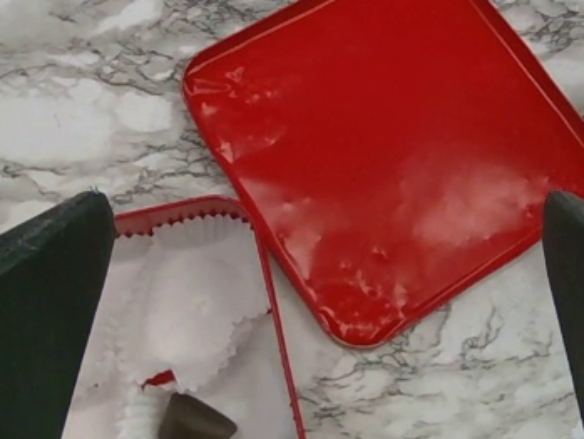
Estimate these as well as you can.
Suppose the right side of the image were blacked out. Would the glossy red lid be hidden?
yes
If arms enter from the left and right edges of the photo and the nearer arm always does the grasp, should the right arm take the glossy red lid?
yes
